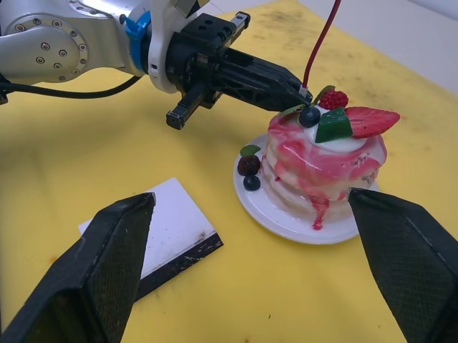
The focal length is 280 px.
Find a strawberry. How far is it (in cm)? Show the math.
Pixel: (368, 121)
Endpoints: (350, 123), (399, 119)
Apparent size = √((399 - 350)² + (123 - 119)²) = 49 px
Real size ≈ 3.1 cm
Distance = focal length × real size / apparent size = 280 × 3.1 / 49 = 17.7 cm
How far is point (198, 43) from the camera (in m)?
0.194
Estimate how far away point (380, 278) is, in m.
0.083
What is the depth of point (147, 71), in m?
0.224
